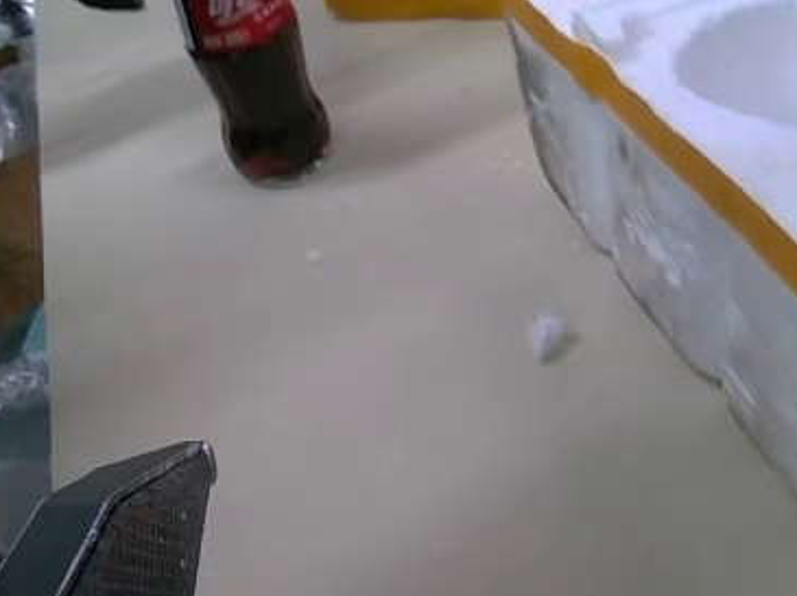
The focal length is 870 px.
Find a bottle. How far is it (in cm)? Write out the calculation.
Pixel: (234, 5)
Edge pixels: (189, 47), (296, 14)
Apparent size = √((296 − 189)² + (47 − 14)²) = 112 px
True size ≈ 5.2 cm
Depth = focal length × true size / apparent size = 870 × 5.2 / 112 = 40.4 cm
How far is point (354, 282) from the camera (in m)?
0.392
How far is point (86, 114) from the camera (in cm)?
56.1
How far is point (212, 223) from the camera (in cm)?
44.9
